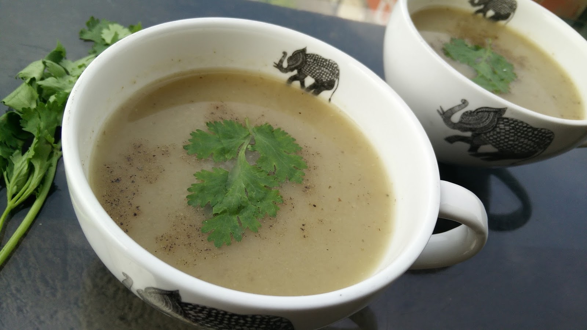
the creamy soup at pixel (x=308, y=216) size along longest axis = 10.0 cm.
the creamy soup at pixel (x=308, y=216) depth value = 21.0 cm.
the mug rim at pixel (x=194, y=282) aperture needed = 9.9 cm.
the mug handle at pixel (x=458, y=235) grip opening = 1.7 cm.
the cilantro leaf garnish at pixel (x=243, y=176) measured width = 3.7 cm.
the mug rim at pixel (x=194, y=282) camera distance = 16.0 cm.
